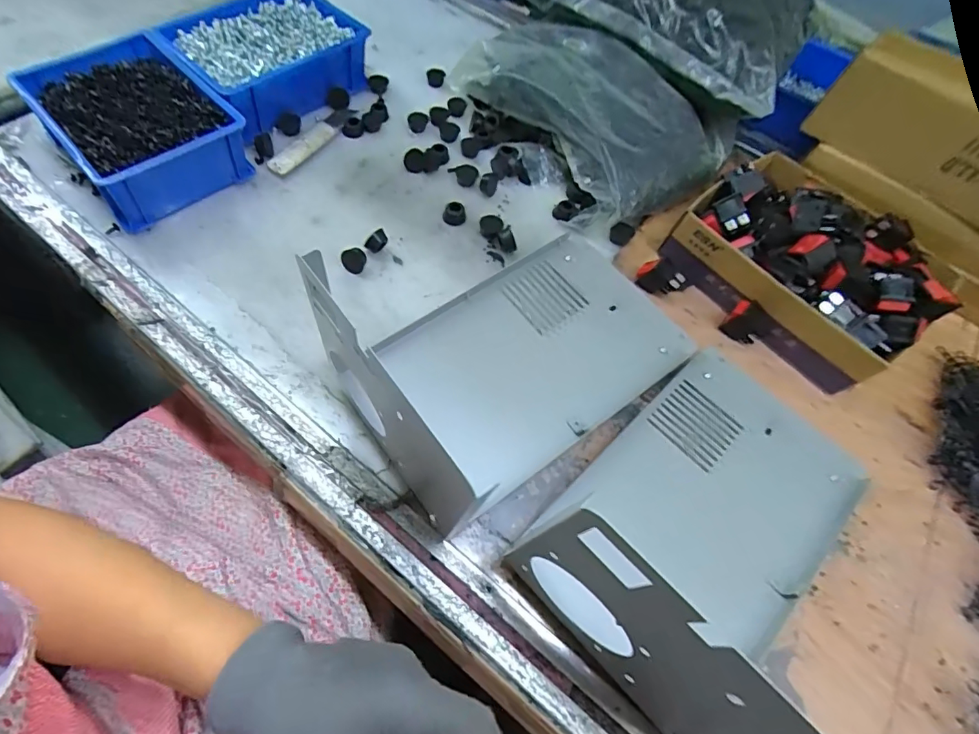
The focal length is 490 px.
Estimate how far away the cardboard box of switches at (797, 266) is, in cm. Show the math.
Edge pixels: (691, 204), (922, 335)
Physical size ≈ 24.9 cm
Size in the image = √((922 − 691)² + (335 − 204)²) = 266 px
Depth = focal length × physical size ÷ size in the image = 490 × 24.9 ÷ 266 = 45.9 cm
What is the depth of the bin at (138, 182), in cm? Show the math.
Edge pixels: (9, 75), (254, 170)
Physical size ≈ 26.6 cm
Size in the image = √((254 − 9)² + (170 − 75)²) = 263 px
Depth = focal length × physical size ÷ size in the image = 490 × 26.6 ÷ 263 = 49.6 cm
